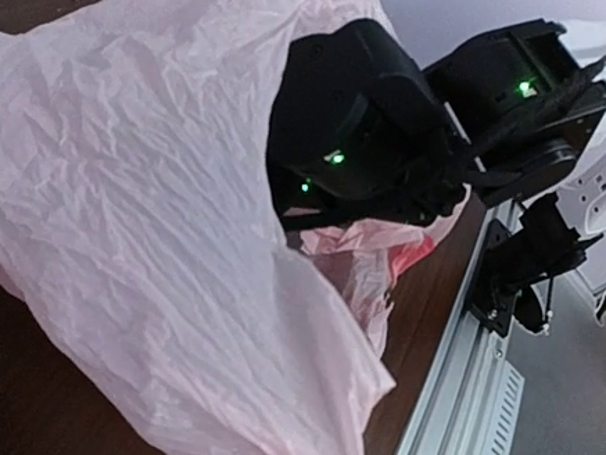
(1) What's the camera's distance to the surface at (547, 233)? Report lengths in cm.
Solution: 47.4 cm
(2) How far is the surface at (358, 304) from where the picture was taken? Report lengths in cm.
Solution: 34.5 cm
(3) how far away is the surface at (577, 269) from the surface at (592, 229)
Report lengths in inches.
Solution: 13.6 in
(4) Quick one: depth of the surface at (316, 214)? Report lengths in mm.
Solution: 255 mm
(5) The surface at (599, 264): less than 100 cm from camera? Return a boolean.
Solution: True
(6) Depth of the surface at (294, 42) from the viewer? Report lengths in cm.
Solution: 18.3 cm
